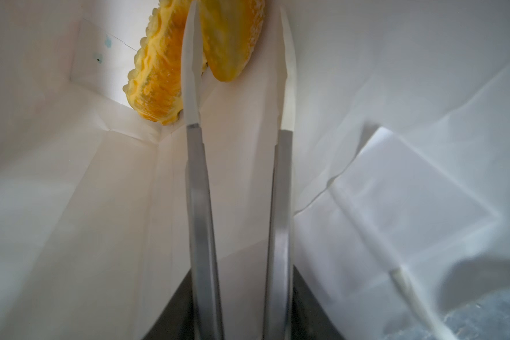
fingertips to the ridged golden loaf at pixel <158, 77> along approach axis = 5.5in
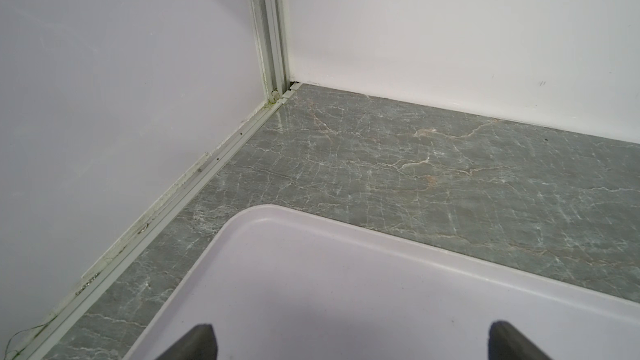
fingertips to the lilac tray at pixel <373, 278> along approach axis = 3.7in
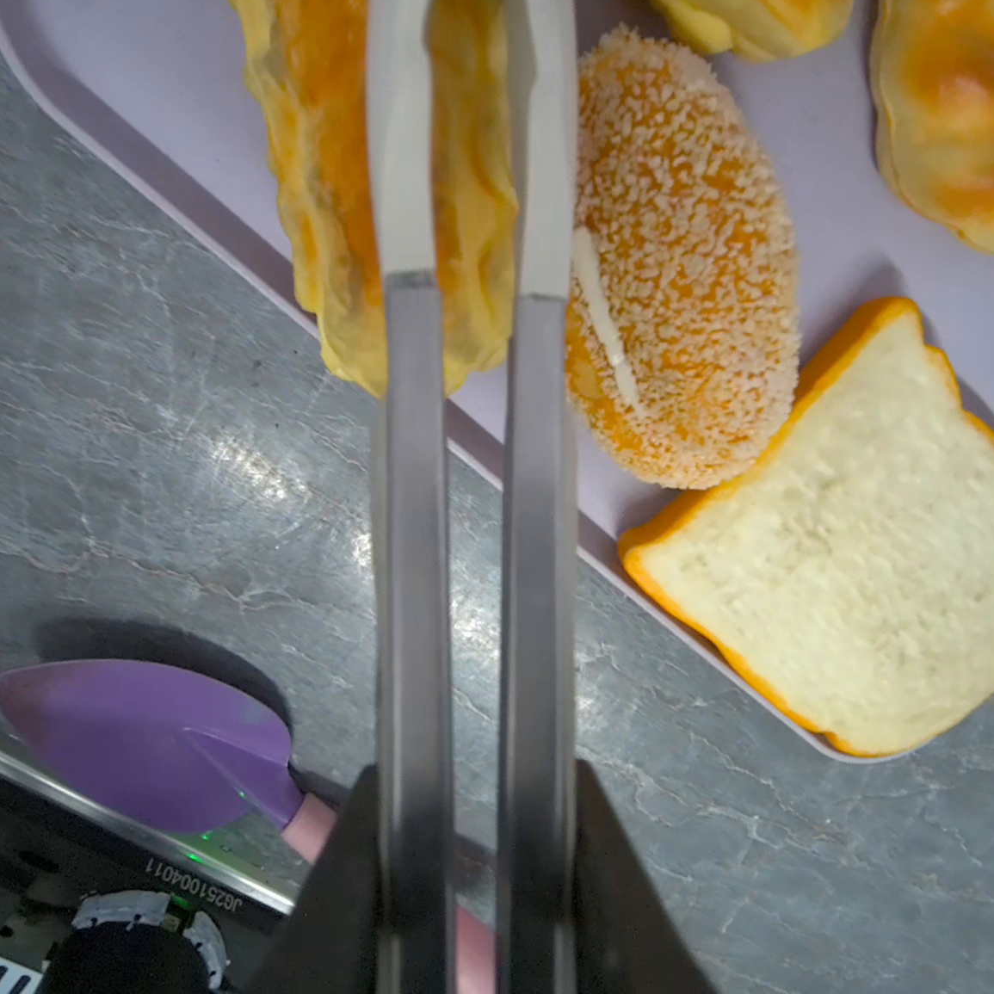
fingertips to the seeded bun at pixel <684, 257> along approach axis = 2.8in
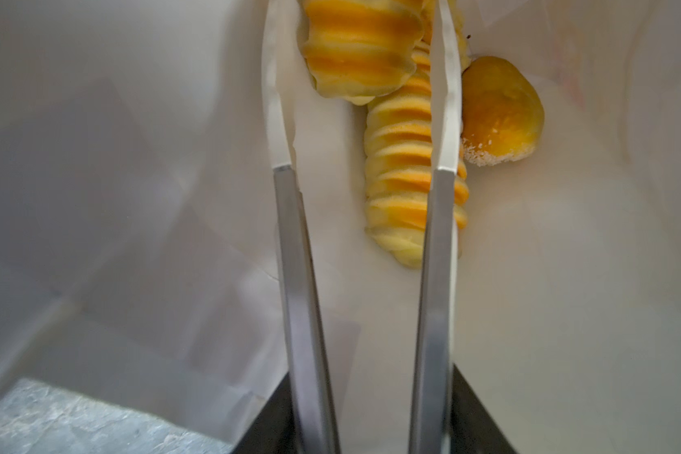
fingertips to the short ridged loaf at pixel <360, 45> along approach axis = 3.8in
